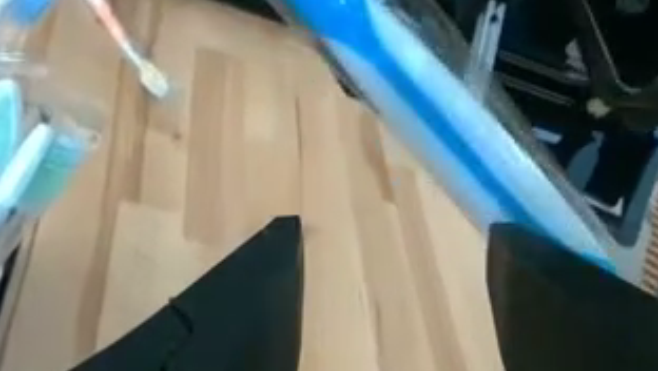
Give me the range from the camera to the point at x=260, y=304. 3.0in.
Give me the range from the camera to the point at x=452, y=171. 4.2in.
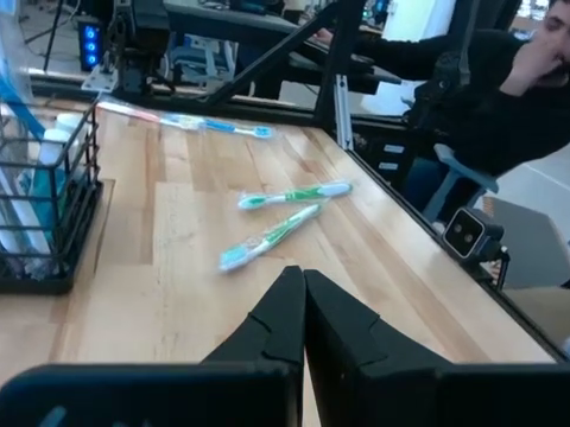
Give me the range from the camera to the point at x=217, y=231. 15.5in.
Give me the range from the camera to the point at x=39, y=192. 10.1in.
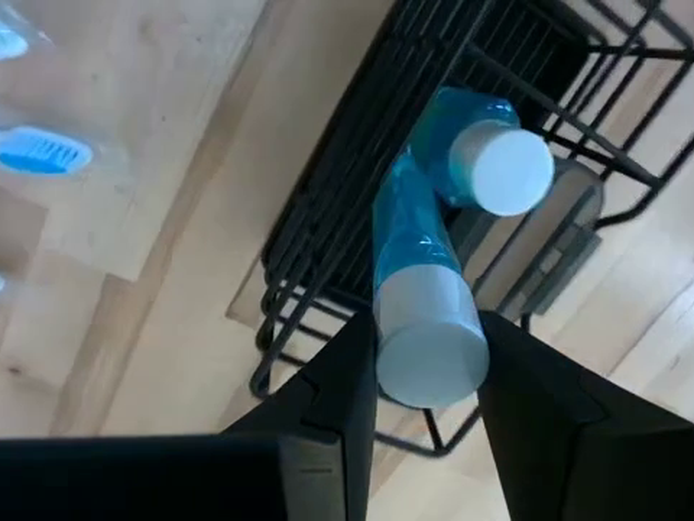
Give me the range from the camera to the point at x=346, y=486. 2.5in.
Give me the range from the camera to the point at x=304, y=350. 10.2in.
